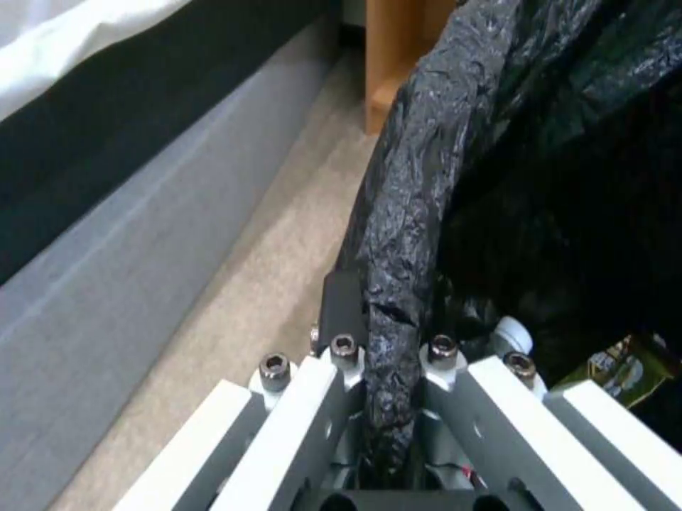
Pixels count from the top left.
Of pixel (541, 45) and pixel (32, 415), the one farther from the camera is pixel (32, 415).
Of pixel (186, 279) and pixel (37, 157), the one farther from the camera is pixel (186, 279).
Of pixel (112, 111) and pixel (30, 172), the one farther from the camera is pixel (112, 111).
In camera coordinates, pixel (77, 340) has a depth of 0.38 metres.
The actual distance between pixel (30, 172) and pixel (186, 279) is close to 0.22 metres.
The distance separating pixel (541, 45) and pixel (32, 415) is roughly 0.49 metres.
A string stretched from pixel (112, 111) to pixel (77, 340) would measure 0.19 metres.
